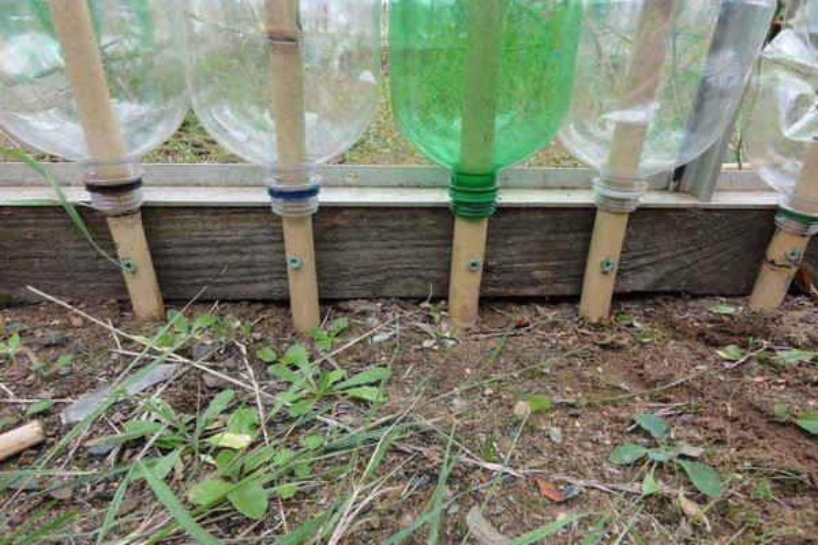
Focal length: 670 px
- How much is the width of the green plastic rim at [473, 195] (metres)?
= 0.030
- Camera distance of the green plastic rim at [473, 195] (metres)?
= 0.408
